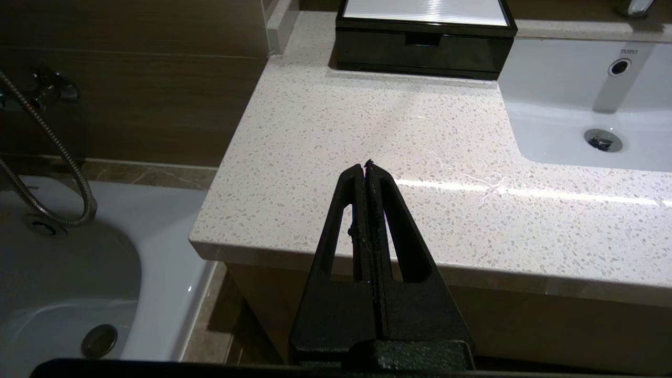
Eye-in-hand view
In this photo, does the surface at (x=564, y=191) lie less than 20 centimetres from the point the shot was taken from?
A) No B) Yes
A) No
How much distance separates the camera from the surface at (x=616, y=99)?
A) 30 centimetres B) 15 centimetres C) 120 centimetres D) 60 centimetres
D) 60 centimetres
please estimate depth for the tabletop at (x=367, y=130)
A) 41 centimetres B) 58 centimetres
A) 41 centimetres
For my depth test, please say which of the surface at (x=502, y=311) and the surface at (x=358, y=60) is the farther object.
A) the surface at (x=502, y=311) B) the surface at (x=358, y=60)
B) the surface at (x=358, y=60)
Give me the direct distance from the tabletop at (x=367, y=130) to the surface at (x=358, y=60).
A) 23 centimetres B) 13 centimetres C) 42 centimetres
B) 13 centimetres
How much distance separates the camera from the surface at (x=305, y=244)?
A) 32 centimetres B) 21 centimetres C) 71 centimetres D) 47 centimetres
A) 32 centimetres
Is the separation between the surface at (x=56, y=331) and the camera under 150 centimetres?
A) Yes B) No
A) Yes
